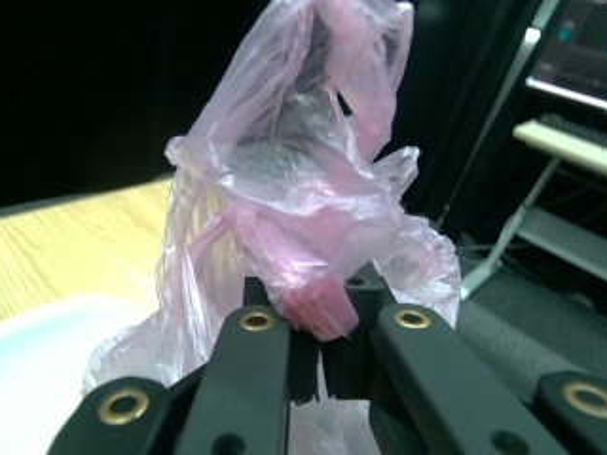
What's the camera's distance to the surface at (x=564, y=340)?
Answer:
About 1.78 meters
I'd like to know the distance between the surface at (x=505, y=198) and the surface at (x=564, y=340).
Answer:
About 0.68 meters
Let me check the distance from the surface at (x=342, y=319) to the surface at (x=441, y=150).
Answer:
About 2.27 meters
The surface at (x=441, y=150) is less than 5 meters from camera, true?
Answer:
Yes
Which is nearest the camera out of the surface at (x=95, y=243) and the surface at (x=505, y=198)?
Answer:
The surface at (x=95, y=243)
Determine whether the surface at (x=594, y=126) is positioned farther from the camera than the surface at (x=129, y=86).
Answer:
Yes
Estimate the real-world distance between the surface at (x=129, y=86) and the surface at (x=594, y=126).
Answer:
About 1.74 meters
